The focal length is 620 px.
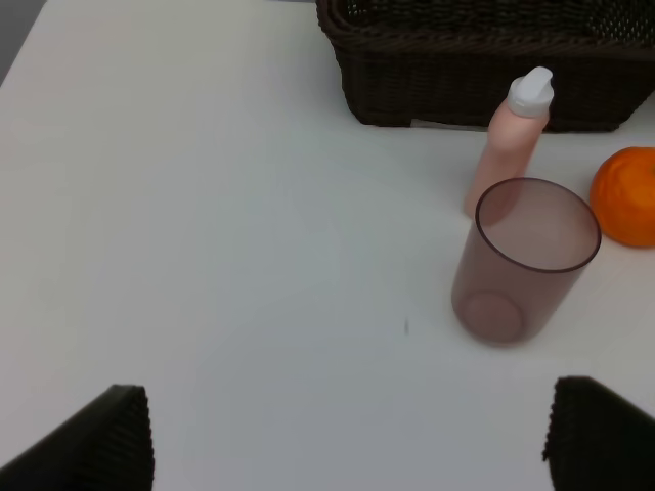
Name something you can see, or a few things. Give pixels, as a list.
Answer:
- cup [525,262]

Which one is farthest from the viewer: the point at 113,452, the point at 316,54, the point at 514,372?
the point at 316,54

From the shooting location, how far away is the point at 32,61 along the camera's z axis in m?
0.55

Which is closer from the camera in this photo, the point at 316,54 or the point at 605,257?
the point at 605,257

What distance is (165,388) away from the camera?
38.3 cm

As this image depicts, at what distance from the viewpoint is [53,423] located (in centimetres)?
36.6

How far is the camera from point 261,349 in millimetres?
401

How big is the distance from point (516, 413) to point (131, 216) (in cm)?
29.8

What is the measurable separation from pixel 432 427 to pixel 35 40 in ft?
1.58

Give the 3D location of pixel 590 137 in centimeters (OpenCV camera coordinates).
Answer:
(21.9, -9.6, 53.4)

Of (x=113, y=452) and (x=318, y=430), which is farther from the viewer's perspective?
(x=318, y=430)

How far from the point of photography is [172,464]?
1.168ft

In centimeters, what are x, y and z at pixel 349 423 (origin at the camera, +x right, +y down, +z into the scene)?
(1.0, 10.5, 37.6)

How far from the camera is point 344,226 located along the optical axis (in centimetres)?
46.3

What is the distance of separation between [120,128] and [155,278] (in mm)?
152

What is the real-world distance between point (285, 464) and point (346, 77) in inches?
11.63

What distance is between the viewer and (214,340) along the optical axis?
40.3 cm

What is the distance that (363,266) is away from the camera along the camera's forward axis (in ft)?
1.46
